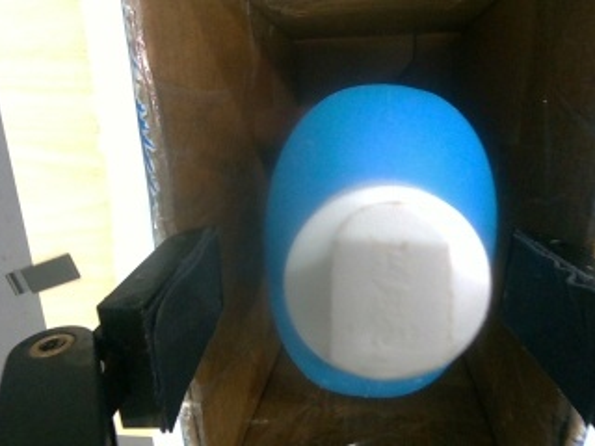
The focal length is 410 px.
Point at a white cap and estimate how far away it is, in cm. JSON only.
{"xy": [387, 274], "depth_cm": 5.6}
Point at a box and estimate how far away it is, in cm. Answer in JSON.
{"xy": [542, 65], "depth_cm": 11.5}
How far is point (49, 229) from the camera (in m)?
0.30
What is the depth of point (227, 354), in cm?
12.8
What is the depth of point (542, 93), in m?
0.11
